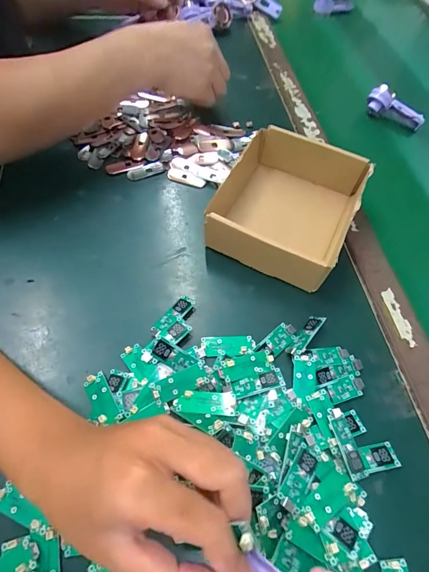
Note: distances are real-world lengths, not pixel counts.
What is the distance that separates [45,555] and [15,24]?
0.702m

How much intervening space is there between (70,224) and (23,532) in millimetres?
289

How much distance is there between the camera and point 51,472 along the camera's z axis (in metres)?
0.185

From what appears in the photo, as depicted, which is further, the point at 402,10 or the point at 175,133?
the point at 402,10

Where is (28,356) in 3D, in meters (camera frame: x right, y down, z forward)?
(-0.167, 0.064, 0.302)

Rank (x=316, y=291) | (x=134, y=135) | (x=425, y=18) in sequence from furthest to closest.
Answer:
(x=425, y=18)
(x=134, y=135)
(x=316, y=291)

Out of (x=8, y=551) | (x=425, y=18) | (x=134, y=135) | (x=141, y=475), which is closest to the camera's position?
(x=141, y=475)

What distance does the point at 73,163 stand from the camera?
0.425 meters

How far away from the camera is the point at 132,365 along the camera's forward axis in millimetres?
300

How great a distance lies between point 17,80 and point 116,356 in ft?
0.910

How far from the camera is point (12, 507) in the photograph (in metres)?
0.244

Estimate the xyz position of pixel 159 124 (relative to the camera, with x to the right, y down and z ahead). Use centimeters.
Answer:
(-7.5, -22.2, 46.0)

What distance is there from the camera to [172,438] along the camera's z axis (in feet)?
0.574

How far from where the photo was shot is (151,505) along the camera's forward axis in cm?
14.9

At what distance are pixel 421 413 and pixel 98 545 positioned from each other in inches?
10.77

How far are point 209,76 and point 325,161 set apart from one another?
19.1 cm

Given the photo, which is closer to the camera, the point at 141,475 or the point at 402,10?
the point at 141,475

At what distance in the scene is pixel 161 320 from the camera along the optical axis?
1.065 ft

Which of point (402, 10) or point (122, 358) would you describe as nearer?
point (122, 358)

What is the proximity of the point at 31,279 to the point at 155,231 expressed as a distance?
13.9 cm

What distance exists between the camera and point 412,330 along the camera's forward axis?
333mm

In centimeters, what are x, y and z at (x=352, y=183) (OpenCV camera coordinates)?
(16.9, -12.6, 41.1)

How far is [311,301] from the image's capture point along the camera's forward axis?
0.348 m
